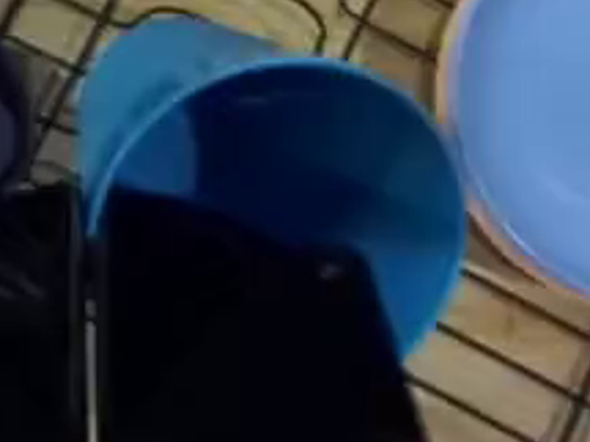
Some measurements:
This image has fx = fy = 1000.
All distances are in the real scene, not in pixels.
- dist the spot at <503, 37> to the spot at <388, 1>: 5.9 centimeters
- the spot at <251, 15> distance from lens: 48.0 centimeters
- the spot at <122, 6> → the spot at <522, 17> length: 17.9 centimeters
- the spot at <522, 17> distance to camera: 47.3 centimeters
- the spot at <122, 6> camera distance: 46.2 centimeters
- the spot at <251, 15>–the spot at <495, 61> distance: 11.1 centimeters
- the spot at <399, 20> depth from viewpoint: 49.8 centimeters
